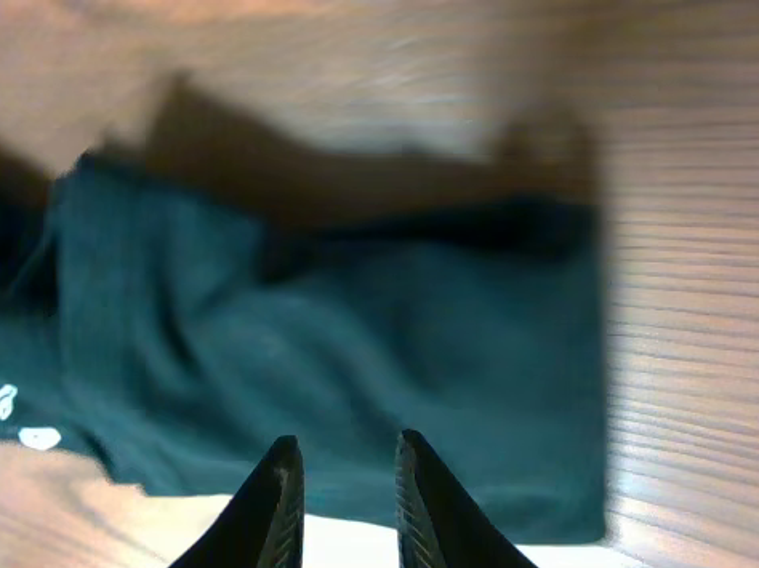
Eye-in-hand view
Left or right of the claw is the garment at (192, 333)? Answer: Left.
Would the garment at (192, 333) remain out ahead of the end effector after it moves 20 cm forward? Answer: Nope.
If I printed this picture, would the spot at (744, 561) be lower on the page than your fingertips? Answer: Yep.
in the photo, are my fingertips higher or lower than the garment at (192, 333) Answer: Lower.
